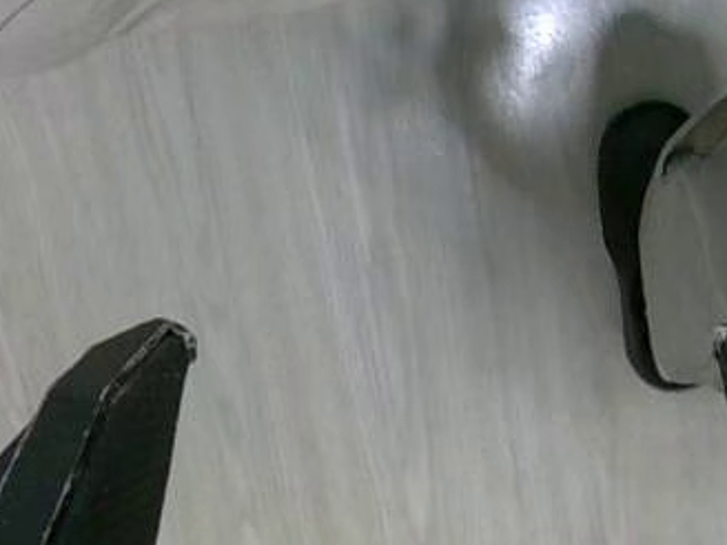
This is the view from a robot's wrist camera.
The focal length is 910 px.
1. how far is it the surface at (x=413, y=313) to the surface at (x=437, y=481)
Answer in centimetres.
13.0 cm
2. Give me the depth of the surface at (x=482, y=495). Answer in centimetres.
65.7 cm
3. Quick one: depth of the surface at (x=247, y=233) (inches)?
24.8 in
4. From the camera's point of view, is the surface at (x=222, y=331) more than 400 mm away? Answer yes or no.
yes
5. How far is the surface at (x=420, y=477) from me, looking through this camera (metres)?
0.663 m
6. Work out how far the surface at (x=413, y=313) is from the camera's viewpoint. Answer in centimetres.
62.7 cm
